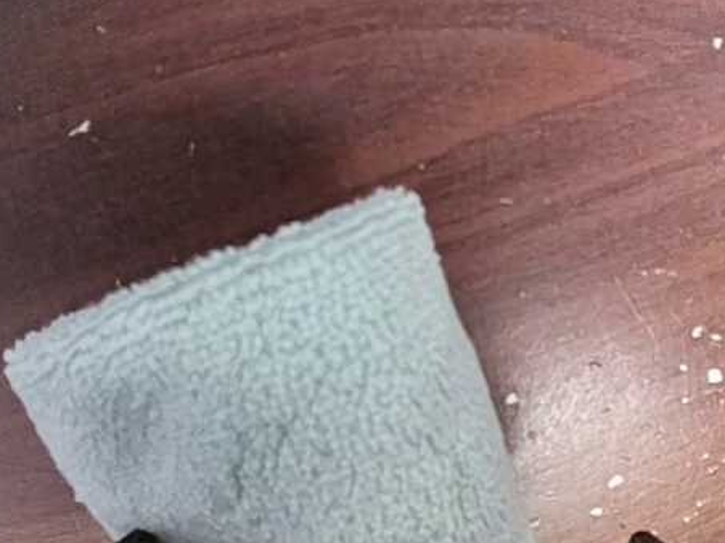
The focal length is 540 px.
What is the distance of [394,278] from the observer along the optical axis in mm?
87

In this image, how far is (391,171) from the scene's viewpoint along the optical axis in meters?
0.114

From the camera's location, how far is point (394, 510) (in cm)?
8.4

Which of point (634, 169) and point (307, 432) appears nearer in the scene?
point (307, 432)

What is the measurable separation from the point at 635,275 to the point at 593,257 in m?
0.013

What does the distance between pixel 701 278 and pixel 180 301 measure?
0.123 metres

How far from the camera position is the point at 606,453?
0.410ft

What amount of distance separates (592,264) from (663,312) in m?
0.025

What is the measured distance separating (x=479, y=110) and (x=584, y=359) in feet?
0.208

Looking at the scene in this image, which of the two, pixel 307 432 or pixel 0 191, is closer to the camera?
pixel 307 432

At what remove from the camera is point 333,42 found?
0.110 m

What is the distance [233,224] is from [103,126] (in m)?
0.038

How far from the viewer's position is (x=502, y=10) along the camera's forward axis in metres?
0.111

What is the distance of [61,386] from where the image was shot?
80mm

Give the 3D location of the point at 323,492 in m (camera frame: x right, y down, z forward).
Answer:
(-0.006, 0.036, 0.083)

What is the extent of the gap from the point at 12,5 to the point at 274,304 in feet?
0.338

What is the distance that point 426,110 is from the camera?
4.43 inches

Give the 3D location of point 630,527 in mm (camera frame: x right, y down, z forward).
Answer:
(76, 73, 129)

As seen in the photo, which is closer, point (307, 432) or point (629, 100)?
point (307, 432)

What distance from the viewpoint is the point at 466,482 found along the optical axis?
0.287ft

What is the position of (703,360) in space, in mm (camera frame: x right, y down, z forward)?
(91, 23, 124)
